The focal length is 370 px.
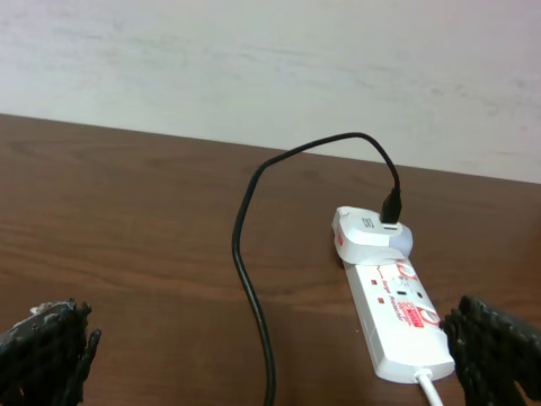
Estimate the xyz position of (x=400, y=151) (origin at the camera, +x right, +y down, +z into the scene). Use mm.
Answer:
(224, -88, 635)

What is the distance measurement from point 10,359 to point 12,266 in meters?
0.315

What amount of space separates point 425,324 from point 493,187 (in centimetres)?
40.3

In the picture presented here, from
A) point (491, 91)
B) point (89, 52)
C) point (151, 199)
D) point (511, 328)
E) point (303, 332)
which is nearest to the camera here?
point (511, 328)

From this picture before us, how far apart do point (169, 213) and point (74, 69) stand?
1.037 feet

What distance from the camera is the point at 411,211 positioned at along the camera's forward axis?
19.52 inches

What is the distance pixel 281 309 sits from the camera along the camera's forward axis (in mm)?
321

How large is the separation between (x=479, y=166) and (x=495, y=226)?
0.203 meters

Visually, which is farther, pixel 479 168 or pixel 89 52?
pixel 479 168

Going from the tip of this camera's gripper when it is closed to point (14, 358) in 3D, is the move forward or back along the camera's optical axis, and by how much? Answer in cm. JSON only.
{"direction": "back", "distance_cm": 2.7}

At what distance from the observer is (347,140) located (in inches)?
24.49

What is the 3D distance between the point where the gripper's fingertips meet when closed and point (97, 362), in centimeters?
21.6

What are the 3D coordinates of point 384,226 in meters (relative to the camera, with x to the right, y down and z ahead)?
(0.108, 0.022, 0.349)

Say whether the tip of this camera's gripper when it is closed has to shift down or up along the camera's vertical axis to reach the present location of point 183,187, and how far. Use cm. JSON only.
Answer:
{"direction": "up", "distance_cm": 5.4}

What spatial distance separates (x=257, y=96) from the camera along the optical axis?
582 mm

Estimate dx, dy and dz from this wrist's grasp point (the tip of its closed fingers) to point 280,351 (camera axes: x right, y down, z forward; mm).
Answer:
(10, 81, 189)

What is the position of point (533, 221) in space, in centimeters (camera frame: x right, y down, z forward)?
(36.5, 2.6, 51.4)

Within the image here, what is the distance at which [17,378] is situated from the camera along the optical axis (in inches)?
2.66

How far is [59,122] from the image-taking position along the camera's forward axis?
603 millimetres

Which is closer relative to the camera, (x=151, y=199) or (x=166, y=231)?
(x=166, y=231)

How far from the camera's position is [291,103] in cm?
58.8

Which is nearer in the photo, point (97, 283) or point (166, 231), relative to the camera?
point (97, 283)

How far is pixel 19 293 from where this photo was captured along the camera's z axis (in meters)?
0.297

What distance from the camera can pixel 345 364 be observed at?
0.282 m

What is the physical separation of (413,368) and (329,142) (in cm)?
42.0

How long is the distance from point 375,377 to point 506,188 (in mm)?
467

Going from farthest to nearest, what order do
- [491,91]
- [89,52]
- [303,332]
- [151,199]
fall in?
1. [491,91]
2. [89,52]
3. [151,199]
4. [303,332]
